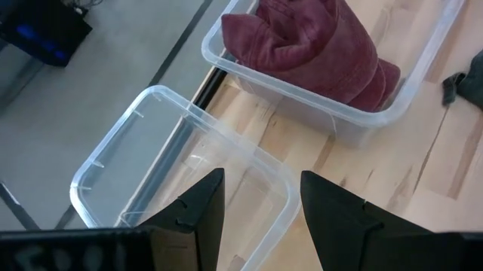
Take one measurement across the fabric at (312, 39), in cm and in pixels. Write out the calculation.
Actual size: about 22.1 cm
Edges: (245, 14), (399, 73)
Size in pixels = sqrt((399 - 245)^2 + (73 - 14)^2) = 165 px
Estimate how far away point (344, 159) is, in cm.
36.6
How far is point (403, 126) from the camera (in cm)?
35.5
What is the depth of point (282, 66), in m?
0.310
